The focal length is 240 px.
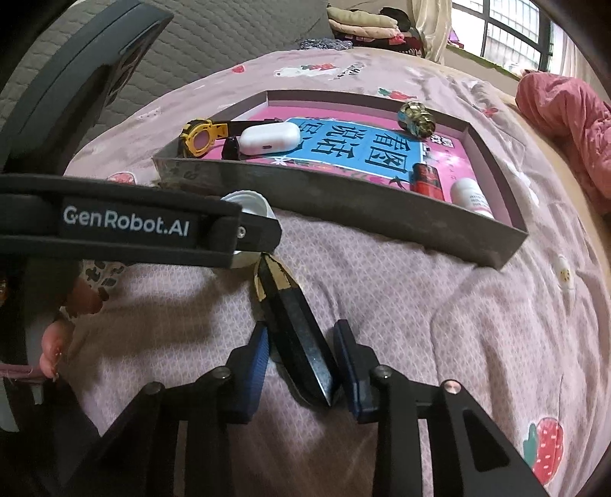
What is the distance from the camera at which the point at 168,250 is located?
5.2 cm

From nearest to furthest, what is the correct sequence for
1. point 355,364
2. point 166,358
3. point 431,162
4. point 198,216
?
point 198,216 → point 355,364 → point 166,358 → point 431,162

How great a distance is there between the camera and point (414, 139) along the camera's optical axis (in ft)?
0.72

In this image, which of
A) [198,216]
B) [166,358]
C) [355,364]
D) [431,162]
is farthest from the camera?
[431,162]

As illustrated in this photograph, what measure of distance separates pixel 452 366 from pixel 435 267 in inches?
2.28

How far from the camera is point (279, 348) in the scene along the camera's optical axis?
0.11 metres

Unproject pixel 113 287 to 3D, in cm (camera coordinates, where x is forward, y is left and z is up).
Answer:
(13.4, 14.4, -1.5)

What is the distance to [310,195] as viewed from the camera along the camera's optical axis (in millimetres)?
141

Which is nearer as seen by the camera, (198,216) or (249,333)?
(198,216)

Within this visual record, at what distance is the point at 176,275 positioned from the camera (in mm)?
142

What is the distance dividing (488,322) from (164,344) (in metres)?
0.19

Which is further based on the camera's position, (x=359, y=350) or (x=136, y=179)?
(x=136, y=179)

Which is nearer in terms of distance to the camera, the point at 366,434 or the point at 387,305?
the point at 366,434

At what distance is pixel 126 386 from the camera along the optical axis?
98 millimetres

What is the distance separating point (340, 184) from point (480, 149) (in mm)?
199

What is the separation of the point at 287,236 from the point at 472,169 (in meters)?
0.20

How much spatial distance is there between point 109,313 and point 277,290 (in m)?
0.13

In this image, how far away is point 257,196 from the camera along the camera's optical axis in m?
0.13

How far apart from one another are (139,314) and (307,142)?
21.1 centimetres

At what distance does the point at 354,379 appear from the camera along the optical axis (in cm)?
7.8

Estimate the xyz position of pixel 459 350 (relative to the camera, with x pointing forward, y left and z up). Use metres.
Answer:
(0.096, -0.080, -0.042)

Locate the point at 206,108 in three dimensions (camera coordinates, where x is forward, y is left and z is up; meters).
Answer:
(0.323, 0.174, 0.287)

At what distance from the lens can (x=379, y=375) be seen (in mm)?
77
